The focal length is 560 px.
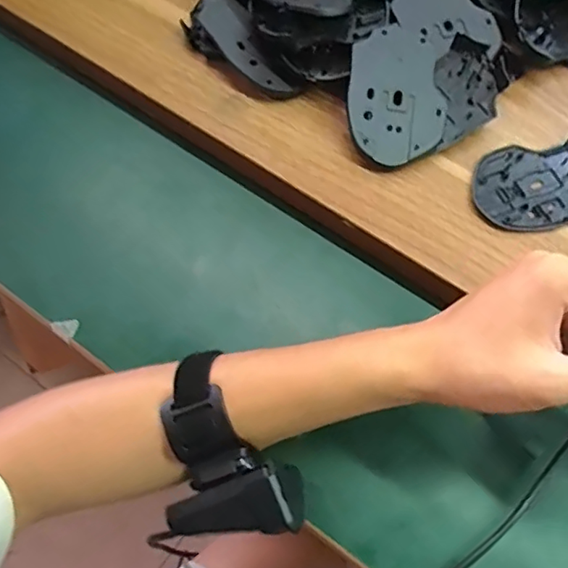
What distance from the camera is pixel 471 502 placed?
0.350 metres

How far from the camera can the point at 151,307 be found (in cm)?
44.9

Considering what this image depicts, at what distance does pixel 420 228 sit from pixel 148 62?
0.257 m

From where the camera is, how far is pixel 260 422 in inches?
12.03

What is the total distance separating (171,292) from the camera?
17.17 inches

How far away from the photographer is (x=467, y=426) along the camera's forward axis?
0.365 metres

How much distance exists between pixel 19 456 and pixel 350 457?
19.6 cm

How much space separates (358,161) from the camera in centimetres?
42.6

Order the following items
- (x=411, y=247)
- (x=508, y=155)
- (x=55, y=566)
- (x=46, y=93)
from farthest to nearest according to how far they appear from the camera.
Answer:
(x=55, y=566) > (x=46, y=93) > (x=508, y=155) > (x=411, y=247)

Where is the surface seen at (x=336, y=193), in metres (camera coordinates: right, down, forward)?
(0.039, -0.066, 0.414)

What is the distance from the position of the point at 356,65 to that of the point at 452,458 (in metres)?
0.292

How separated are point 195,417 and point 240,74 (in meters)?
0.291

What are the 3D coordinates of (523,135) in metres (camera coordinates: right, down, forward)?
(0.190, -0.118, 0.447)

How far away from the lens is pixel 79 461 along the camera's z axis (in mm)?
314

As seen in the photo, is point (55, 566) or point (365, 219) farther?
point (55, 566)

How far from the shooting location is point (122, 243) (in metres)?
0.496

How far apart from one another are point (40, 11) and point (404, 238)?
361 mm

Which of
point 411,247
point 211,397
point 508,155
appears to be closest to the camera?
point 211,397

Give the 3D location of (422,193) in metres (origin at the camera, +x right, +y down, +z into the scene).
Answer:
(0.103, -0.067, 0.418)

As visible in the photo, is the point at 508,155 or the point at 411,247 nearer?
the point at 411,247

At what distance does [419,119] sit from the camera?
43.1 centimetres

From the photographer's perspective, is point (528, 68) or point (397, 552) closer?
point (397, 552)
